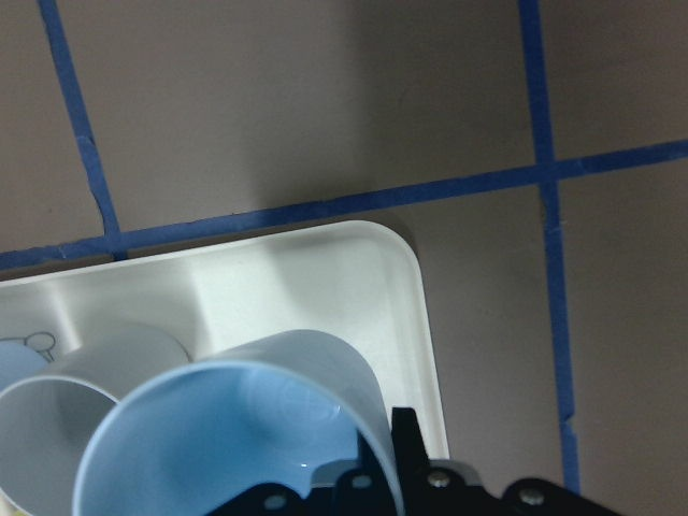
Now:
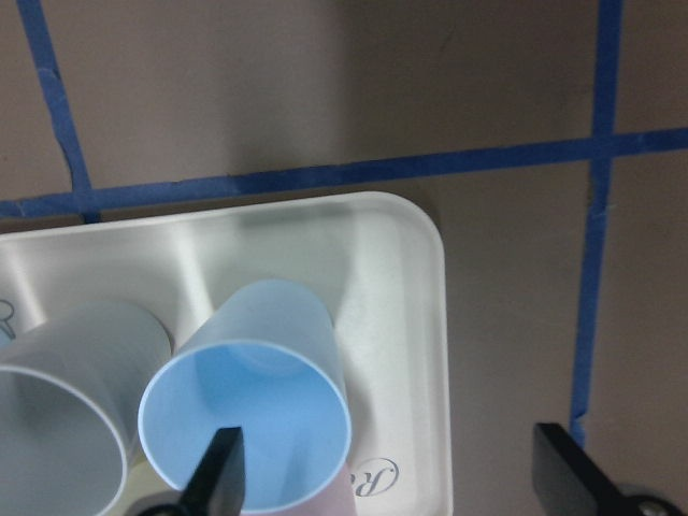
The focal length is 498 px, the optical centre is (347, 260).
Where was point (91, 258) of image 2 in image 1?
[120, 291]
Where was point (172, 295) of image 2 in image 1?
[189, 320]
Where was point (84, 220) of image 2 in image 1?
[114, 259]
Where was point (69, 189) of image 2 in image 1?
[101, 233]
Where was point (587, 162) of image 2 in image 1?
[536, 186]
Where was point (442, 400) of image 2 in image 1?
[432, 406]
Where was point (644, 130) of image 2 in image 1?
[583, 155]
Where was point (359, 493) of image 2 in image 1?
hidden
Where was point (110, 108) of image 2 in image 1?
[135, 164]
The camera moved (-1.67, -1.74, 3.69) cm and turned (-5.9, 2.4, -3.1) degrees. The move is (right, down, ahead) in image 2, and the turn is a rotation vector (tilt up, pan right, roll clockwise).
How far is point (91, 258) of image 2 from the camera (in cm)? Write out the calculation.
Match in image 1: (120, 291)
Lens distortion: small
Corrected for the turn = (120, 291) rotated by (5.9, -2.4, 3.1) degrees = (94, 227)
Parallax in y = 227 - 258 = -31 px
Pixels from centre = 227 - 260 = -33 px
Depth = (focal length * move down - pixels from centre * move ahead) / parallax = (498 * (-1.74) - (-33) * 3.69) / (-31) = (-866.52 - (-121.77)) / (-31) = -744.75 / (-31) = 24.0 cm
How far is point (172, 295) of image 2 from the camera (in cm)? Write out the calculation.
Match in image 1: (189, 320)
Lens distortion: small
Corrected for the turn = (189, 320) rotated by (5.9, -2.4, 3.1) degrees = (165, 260)
Parallax in y = 260 - 295 = -35 px
Pixels from centre = 260 - 260 = 0 px
Depth = (focal length * move down - pixels from centre * move ahead) / parallax = (498 * (-1.74) - 0 * 3.69) / (-35) = (-866.52 - 0) / (-35) = -866.52 / (-35) = 24.8 cm
